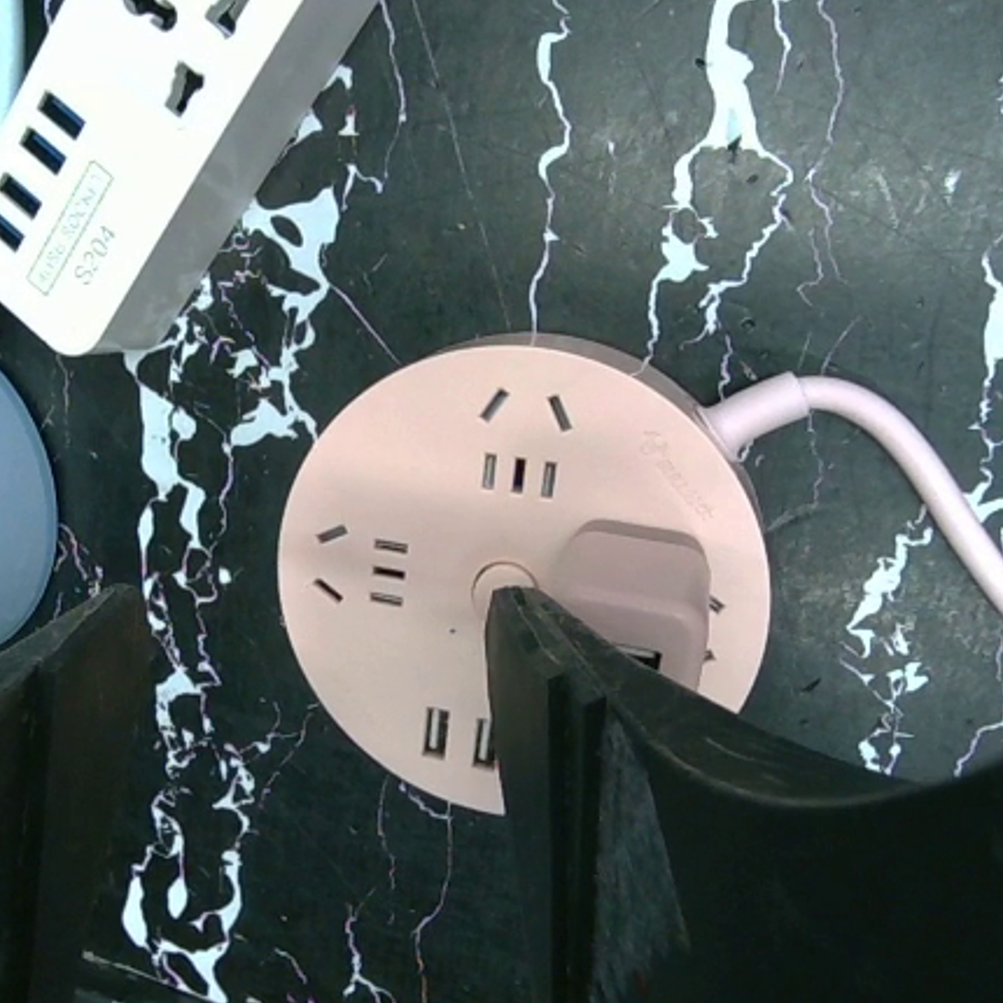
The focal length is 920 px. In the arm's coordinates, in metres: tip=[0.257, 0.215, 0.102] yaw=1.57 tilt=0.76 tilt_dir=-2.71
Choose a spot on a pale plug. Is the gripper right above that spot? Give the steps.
Pale plug: pixel (644, 595)
Going straight down, the gripper lands at: (418, 524)
Error right in the picture ≈ 0.050 m
Error up in the picture ≈ 0.003 m
Picture right, in the arm's axes = (cos(yaw), sin(yaw)) = (cos(1.57), sin(1.57)) = (0.001, 1.000)
Picture up, in the arm's axes = (-sin(yaw), cos(yaw)) = (-1.000, 0.001)
Move = error right × picture right + error up × picture up = 0.050 × (0.001, 1.000) + 0.003 × (-1.000, 0.001) = (-0.003, 0.050) m
Goal = tip + move = (0.257, 0.215) + (-0.003, 0.050) = (0.254, 0.265) m
Length of the move = √((-0.003)² + 0.050²) = 0.050 m
Lined up (within 0.02 m)? 0.050 ≥ 0.02, so no
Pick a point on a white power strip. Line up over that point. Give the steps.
White power strip: pixel (176, 96)
Going straight down, the gripper lands at: (418, 524)
Error right in the picture ≈ -0.057 m
Error up in the picture ≈ 0.092 m
Picture right, in the arm's axes = (cos(yaw), sin(yaw)) = (cos(1.57), sin(1.57)) = (0.001, 1.000)
Picture up, in the arm's axes = (-sin(yaw), cos(yaw)) = (-1.000, 0.001)
Move = error right × picture right + error up × picture up = -0.057 × (0.001, 1.000) + 0.092 × (-1.000, 0.001) = (-0.092, -0.057) m
Goal = tip + move = (0.257, 0.215) + (-0.092, -0.057) = (0.165, 0.158) m
Length of the move = √((-0.092)² + (-0.057)²) = 0.108 m
Lined up before the move (within 0.02 m)? 0.108 ≥ 0.02, so no
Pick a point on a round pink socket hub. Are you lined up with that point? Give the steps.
Round pink socket hub: pixel (516, 539)
Going straight down, the gripper lands at: (418, 524)
Error right in the picture ≈ 0.021 m
Error up in the picture ≈ -0.001 m
Picture right, in the arm's axes = (cos(yaw), sin(yaw)) = (cos(1.57), sin(1.57)) = (0.001, 1.000)
Picture up, in the arm's axes = (-sin(yaw), cos(yaw)) = (-1.000, 0.001)
Move = error right × picture right + error up × picture up = 0.021 × (0.001, 1.000) + (-0.001) × (-1.000, 0.001) = (0.001, 0.021) m
Goal = tip + move = (0.257, 0.215) + (0.001, 0.021) = (0.258, 0.236) m
Length of the move = √(0.001² + 0.021²) = 0.021 m
Lined up (within 0.02 m)? 0.021 ≥ 0.02, so no
